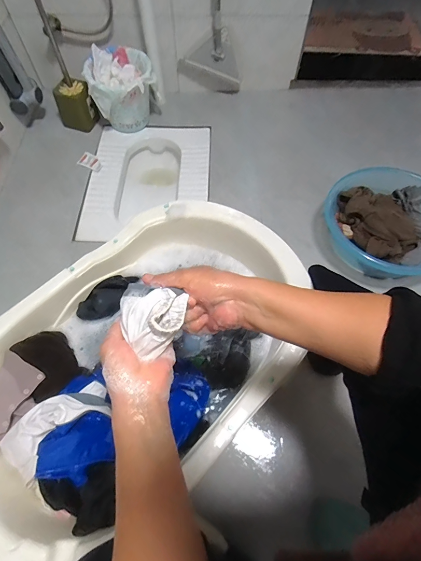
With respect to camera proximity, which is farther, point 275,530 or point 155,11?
point 155,11

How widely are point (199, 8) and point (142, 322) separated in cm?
126.4

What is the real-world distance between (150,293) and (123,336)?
0.063m

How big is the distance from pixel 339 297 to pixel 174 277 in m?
0.185

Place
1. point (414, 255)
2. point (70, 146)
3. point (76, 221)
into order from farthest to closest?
point (70, 146) > point (76, 221) > point (414, 255)

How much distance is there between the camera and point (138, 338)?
14.22 inches

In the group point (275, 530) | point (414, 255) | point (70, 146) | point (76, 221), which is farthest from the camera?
point (70, 146)

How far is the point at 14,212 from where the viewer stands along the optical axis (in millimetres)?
1047

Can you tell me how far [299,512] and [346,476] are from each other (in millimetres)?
130

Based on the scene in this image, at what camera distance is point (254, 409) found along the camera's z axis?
23.92 inches

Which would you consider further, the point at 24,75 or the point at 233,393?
the point at 24,75

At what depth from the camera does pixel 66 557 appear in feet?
1.647

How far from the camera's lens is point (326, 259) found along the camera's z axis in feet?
3.168

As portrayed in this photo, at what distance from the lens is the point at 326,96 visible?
4.175 feet

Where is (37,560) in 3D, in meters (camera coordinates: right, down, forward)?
(-0.265, 0.428, 0.488)

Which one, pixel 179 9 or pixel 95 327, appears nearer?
pixel 95 327

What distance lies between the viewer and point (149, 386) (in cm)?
34.6

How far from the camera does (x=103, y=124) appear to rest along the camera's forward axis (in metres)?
1.299

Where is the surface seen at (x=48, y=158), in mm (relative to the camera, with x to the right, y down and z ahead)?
(-614, -462, 1212)

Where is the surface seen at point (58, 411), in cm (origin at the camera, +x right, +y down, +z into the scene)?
(-27.3, 23.5, 57.3)

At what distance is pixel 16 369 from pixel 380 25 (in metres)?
2.005

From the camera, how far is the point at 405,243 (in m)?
0.957

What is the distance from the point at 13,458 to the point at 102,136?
1137 millimetres
